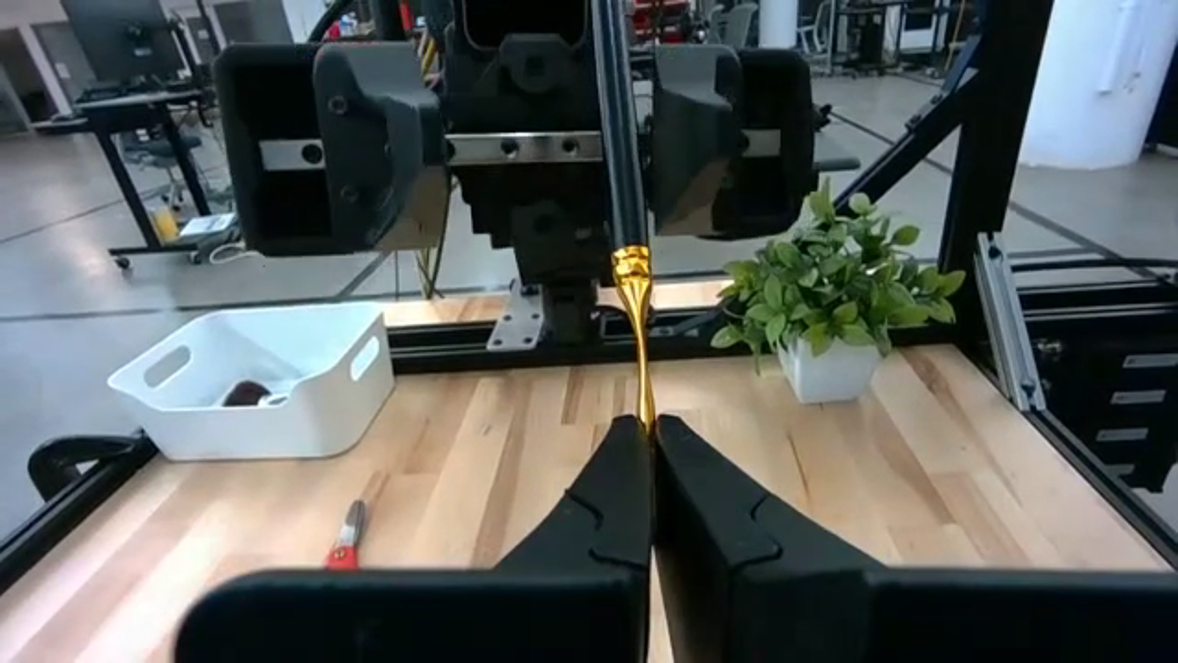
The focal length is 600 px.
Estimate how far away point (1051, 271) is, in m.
0.628
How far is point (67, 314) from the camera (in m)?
3.214
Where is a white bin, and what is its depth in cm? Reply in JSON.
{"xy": [308, 350], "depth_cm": 59.2}
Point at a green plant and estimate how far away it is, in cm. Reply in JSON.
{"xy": [832, 284], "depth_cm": 42.9}
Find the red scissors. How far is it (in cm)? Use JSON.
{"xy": [350, 544], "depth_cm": 39.7}
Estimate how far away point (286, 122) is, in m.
0.177
